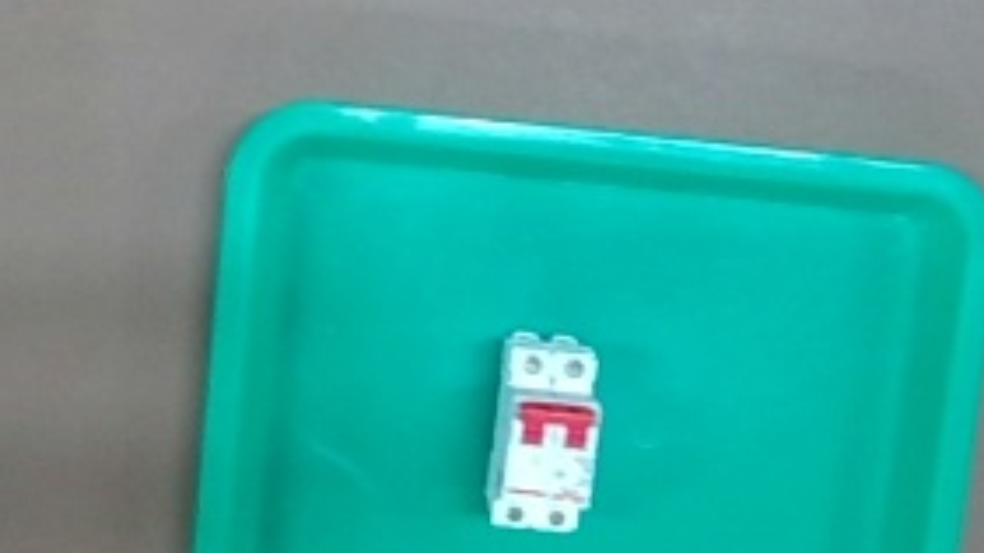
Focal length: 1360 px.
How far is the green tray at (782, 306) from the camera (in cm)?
58.9
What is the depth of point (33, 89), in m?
0.595
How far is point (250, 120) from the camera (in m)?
0.596
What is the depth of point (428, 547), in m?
0.616
